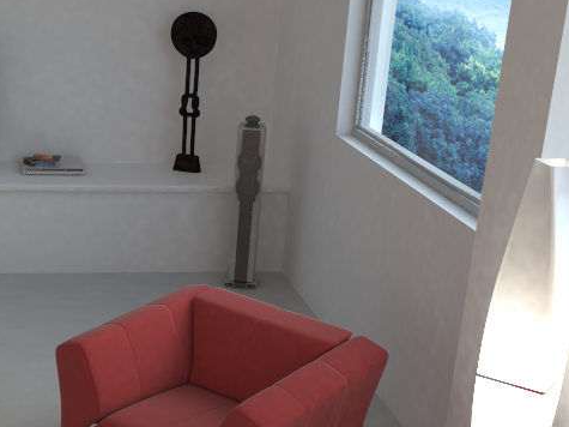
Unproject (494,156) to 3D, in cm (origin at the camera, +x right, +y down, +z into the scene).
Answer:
(79, -21, 419)

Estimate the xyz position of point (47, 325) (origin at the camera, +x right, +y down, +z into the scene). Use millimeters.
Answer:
(-1455, 685, 6399)

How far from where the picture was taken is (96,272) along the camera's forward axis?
7.41 m

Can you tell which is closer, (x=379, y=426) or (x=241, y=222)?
(x=379, y=426)

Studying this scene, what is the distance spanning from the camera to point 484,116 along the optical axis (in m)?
5.01

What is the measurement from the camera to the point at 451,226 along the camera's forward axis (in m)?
5.02

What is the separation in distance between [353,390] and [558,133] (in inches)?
53.9

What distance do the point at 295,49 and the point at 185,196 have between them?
126 cm

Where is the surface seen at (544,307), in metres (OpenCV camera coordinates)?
(0.82, 0.30, 3.47)

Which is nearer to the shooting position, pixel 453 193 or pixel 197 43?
pixel 453 193

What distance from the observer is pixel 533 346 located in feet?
11.5

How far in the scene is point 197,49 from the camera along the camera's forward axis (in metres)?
7.53

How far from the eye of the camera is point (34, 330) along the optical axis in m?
6.31

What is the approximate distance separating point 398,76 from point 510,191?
2.09 metres

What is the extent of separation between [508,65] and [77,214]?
154 inches

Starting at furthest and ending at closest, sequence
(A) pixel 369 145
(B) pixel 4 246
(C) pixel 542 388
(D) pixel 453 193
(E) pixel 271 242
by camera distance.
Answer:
1. (E) pixel 271 242
2. (B) pixel 4 246
3. (A) pixel 369 145
4. (D) pixel 453 193
5. (C) pixel 542 388

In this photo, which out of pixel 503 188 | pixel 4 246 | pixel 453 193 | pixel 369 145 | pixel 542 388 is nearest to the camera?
pixel 542 388

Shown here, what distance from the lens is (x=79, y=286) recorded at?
7.12 meters

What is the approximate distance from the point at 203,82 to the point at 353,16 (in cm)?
173

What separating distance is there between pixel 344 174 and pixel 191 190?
135 cm

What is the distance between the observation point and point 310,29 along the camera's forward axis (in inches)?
282

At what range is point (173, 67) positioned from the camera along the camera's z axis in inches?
306

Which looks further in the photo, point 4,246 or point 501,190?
point 4,246
